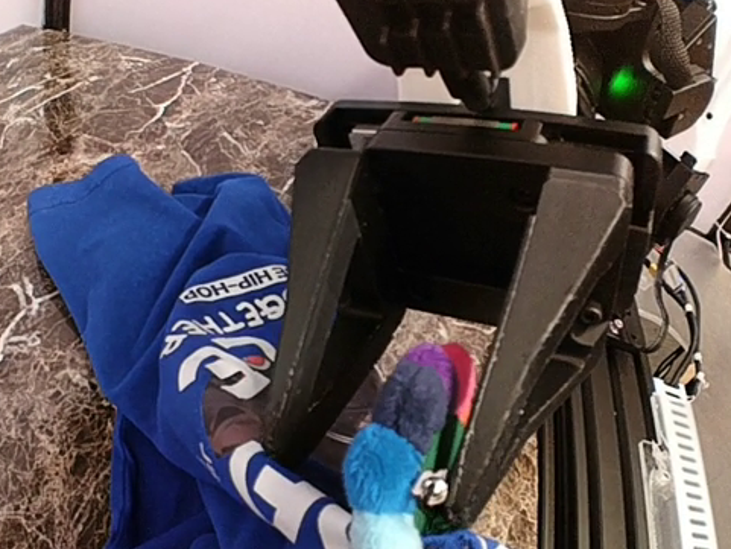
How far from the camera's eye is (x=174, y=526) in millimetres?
205

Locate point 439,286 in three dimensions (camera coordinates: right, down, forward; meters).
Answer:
(0.024, 0.004, 0.164)

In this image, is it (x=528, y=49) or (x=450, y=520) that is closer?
(x=450, y=520)

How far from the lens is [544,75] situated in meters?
0.126

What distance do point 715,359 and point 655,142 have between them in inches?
17.00

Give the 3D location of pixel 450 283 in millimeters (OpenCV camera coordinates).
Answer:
(27, 3, 161)

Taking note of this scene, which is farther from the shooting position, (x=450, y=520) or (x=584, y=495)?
(x=584, y=495)

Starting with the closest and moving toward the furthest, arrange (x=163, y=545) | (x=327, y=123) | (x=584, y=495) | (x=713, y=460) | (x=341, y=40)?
(x=327, y=123), (x=163, y=545), (x=584, y=495), (x=713, y=460), (x=341, y=40)

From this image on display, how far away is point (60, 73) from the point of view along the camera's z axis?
0.485 metres

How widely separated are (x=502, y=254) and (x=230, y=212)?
0.207 meters

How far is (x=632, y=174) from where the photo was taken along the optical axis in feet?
0.370

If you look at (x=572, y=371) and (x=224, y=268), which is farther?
(x=224, y=268)

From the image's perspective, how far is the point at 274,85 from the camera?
0.573 m

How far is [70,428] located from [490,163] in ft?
0.789

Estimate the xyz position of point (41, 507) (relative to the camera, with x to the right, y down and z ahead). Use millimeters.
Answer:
(-157, 109, 200)

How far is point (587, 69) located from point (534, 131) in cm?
7.9

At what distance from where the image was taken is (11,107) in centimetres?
41.9

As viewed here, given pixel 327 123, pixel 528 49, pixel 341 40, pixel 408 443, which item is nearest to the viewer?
pixel 408 443

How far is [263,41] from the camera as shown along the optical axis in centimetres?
60.4

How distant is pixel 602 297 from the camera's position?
13.4 centimetres

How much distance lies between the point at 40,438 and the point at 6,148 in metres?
0.287

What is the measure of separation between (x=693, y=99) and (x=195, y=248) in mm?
268

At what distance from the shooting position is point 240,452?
0.391 feet
